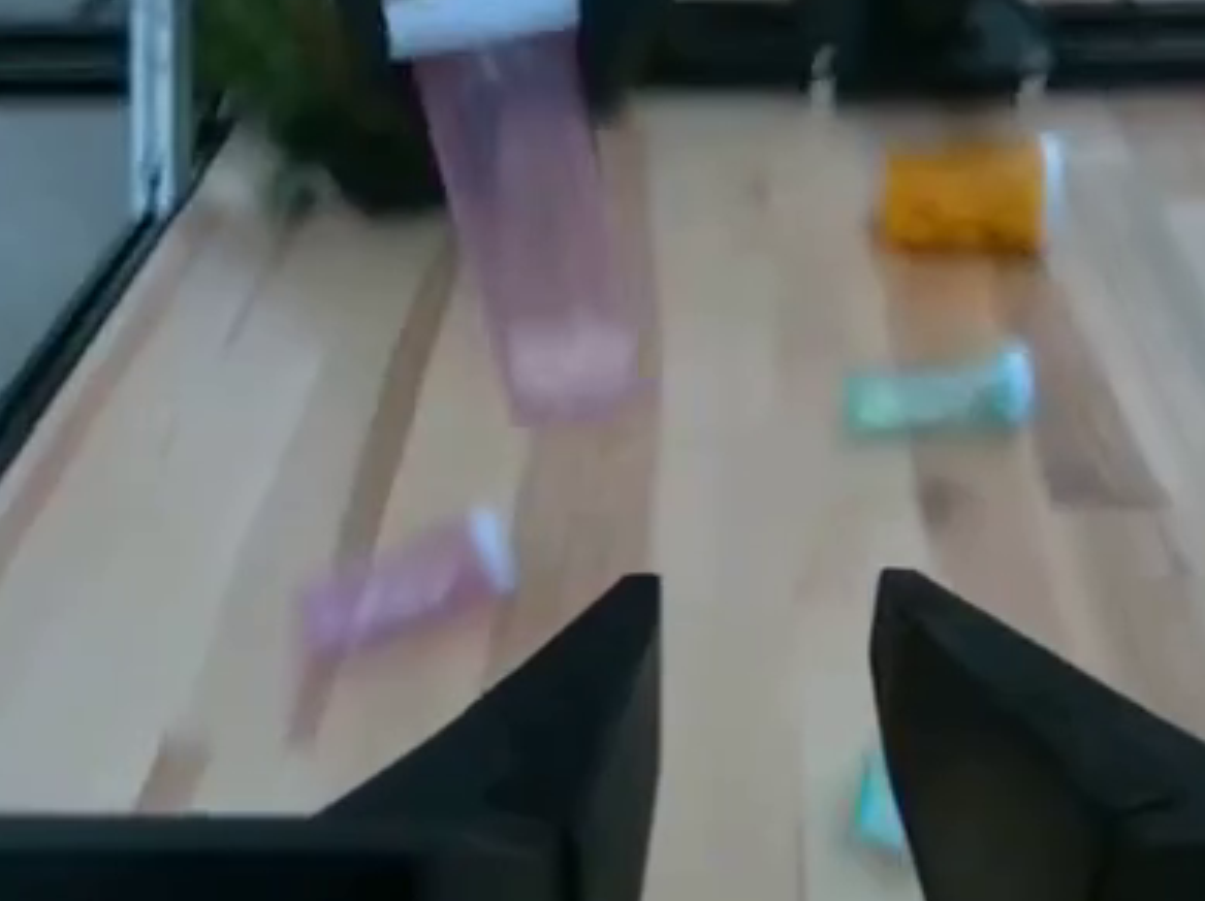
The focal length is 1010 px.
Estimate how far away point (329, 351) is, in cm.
39.4
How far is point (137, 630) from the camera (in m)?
0.30
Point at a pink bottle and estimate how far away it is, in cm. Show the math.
Location: (481, 32)
Opposite edges: (449, 209), (602, 182)
Size in pixels = √((602 − 449)² + (209 − 182)²) = 155 px
Actual size ≈ 2.3 cm
Distance = focal length × actual size ÷ size in pixels = 1010 × 2.3 ÷ 155 = 15.0 cm
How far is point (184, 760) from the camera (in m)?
0.27
